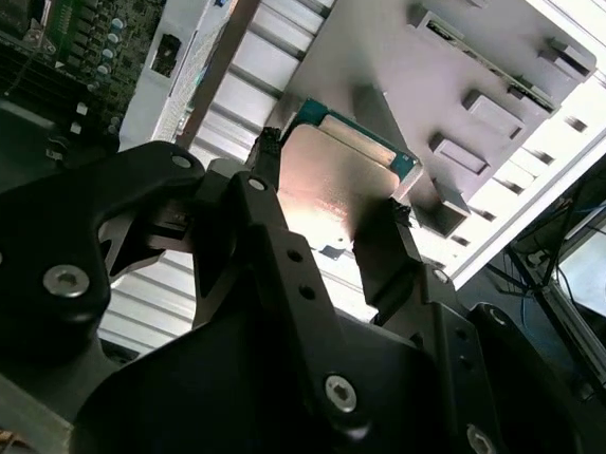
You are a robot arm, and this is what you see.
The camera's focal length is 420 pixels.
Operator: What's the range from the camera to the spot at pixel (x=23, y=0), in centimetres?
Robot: 31.1 cm.
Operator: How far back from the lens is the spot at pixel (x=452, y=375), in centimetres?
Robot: 8.0 cm.
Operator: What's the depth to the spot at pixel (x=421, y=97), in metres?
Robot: 0.371 m.
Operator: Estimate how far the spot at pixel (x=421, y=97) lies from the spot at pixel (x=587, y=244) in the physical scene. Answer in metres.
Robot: 1.280 m.
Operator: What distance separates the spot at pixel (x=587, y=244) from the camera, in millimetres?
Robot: 1350 mm.
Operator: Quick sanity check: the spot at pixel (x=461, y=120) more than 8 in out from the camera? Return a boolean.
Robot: True
